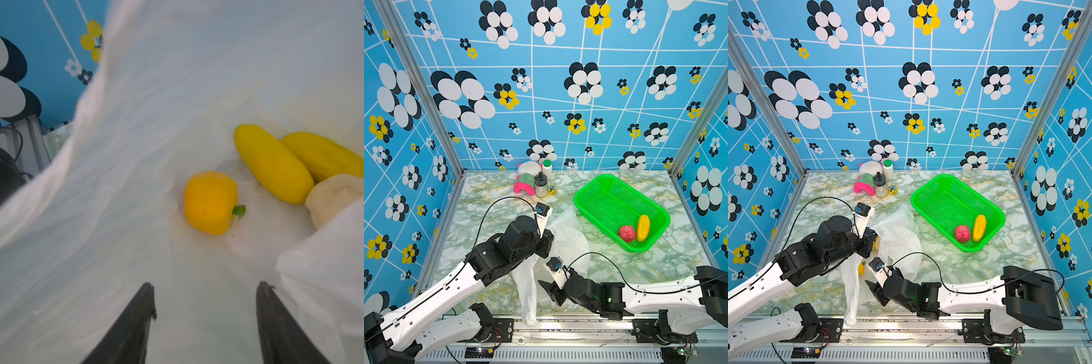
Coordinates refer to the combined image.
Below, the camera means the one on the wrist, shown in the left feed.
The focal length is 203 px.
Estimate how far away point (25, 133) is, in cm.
41.1
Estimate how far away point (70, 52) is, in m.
0.414
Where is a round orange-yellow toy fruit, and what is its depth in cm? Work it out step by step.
Location: (210, 203)
Opposite edges: (182, 197), (234, 207)
Size in pixels = sqrt((234 - 182)^2 + (207 - 197)^2) = 53 px
Real size ≈ 5.7 cm
Depth = focal length * real size / size in pixels = 203 * 5.7 / 53 = 21.8 cm
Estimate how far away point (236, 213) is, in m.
0.240
